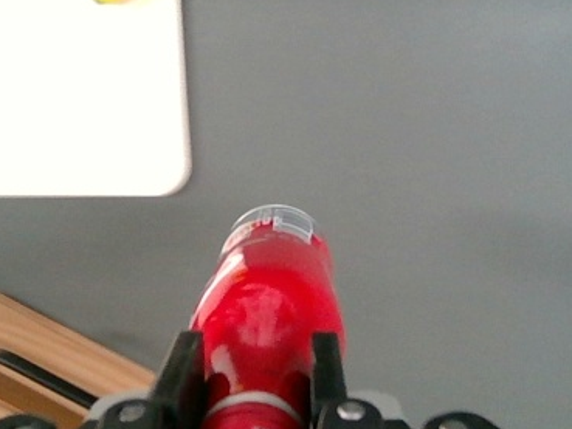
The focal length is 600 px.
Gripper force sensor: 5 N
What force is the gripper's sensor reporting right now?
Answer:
The gripper force sensor reads 5 N.
please estimate depth for the spot at pixel (507, 72)
Answer:
0.536 metres.
Please report the distance between the lens and the spot at pixel (527, 276).
Answer:
0.593 metres.
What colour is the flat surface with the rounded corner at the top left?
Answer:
White
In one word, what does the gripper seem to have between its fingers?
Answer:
Bottle
Which is farther out, the spot at pixel (151, 211) or the grip itself at (247, 392)?
Answer:
The spot at pixel (151, 211).
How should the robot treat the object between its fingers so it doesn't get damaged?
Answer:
Grip it firmly but gently, without squeezing
Looking at this photo, what's the depth of the spot at pixel (535, 123)?
Answer:
0.549 metres.
